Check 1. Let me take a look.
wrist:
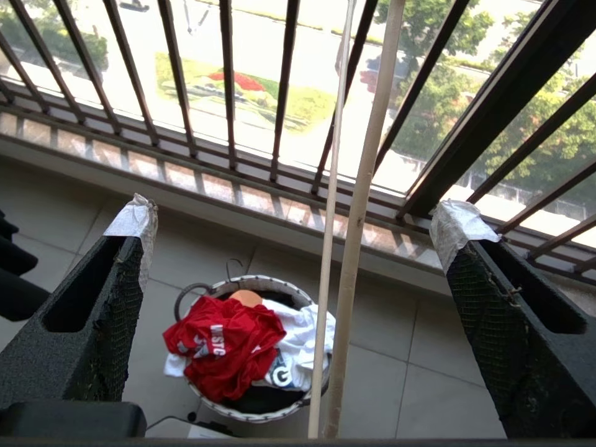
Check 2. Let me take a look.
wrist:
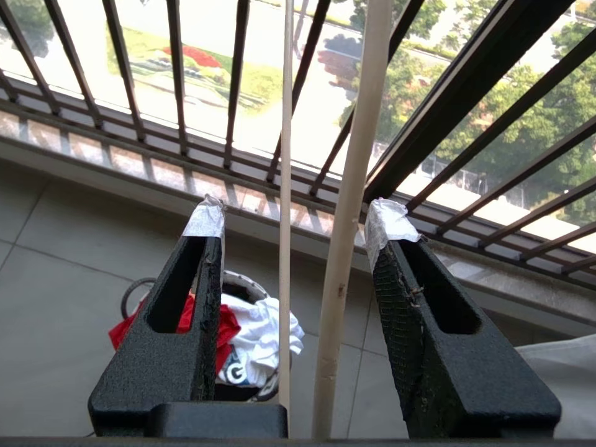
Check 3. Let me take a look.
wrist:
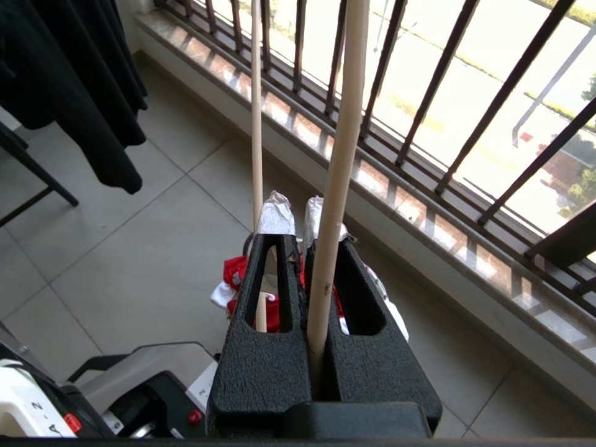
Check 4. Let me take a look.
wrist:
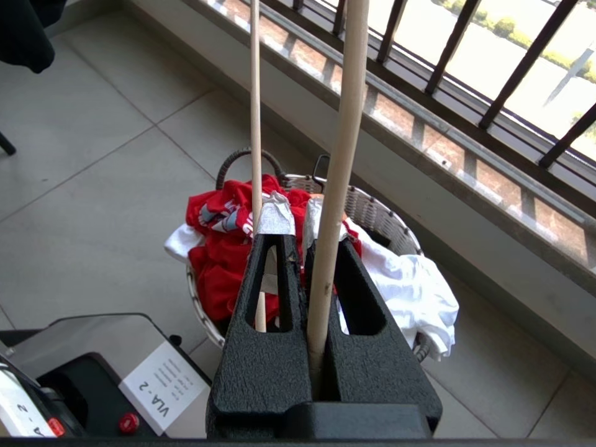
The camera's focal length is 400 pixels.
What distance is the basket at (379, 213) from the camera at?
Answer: 69.2cm.
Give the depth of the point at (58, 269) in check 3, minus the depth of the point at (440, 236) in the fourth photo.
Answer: 32.1cm.
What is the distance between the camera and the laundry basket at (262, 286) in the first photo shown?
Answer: 107.2cm.
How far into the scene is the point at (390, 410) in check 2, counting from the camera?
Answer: 128.1cm.
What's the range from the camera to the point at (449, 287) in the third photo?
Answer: 116.8cm.
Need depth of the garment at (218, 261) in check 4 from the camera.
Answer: 55.6cm.
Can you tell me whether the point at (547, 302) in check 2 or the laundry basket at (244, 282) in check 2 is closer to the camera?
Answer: The laundry basket at (244, 282) in check 2.
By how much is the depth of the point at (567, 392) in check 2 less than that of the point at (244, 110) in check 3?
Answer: 61.2cm.
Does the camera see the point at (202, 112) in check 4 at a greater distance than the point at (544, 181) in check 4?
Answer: Yes.
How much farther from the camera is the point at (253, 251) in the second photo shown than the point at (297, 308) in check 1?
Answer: 28.9cm.
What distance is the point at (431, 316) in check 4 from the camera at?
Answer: 55.2cm.
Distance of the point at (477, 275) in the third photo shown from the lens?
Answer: 103.1cm.
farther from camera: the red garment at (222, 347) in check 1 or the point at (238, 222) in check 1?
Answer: The point at (238, 222) in check 1.
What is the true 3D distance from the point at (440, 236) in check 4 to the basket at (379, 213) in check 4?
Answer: 32.9cm.
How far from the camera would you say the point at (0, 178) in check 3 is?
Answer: 142.1cm.
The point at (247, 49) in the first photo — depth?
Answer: 81.8cm.
